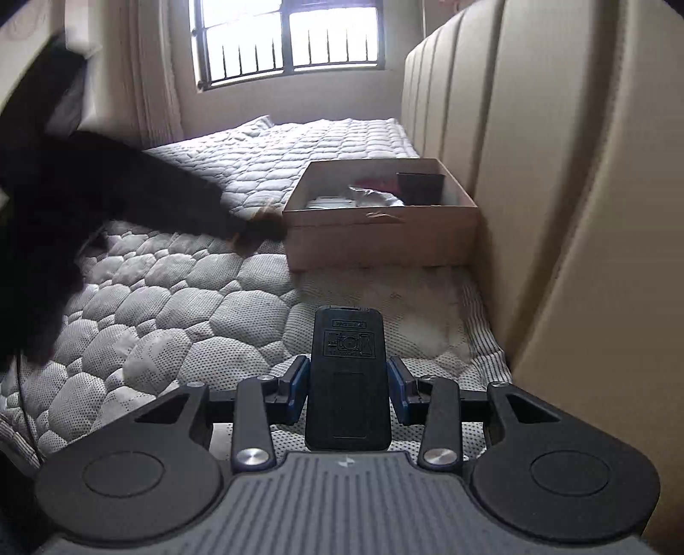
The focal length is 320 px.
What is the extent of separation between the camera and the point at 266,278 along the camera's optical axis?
13.15 inches

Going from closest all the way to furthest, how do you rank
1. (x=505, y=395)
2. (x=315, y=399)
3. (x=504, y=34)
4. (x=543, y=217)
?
1. (x=505, y=395)
2. (x=315, y=399)
3. (x=543, y=217)
4. (x=504, y=34)

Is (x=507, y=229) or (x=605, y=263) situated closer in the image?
(x=605, y=263)

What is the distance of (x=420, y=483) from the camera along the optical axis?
49 millimetres

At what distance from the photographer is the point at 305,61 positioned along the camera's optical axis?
71.45 inches

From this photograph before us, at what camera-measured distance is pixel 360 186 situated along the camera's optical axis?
0.478m

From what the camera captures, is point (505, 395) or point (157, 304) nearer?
point (505, 395)

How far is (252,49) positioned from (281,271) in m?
2.297

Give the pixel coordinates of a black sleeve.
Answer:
(107,192)

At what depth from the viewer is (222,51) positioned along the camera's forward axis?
5.735ft

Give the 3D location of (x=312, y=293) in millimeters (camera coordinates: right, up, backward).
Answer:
(-35, -6, -316)

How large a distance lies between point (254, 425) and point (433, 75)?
66.9 cm

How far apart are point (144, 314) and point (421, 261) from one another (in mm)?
304

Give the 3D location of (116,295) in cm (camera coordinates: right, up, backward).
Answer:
(-28.9, -1.0, -32.1)

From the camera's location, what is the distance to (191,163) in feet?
2.790

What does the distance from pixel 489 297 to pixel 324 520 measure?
0.876 ft

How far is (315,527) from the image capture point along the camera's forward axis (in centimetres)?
3.9

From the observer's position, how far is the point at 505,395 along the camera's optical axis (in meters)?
0.081
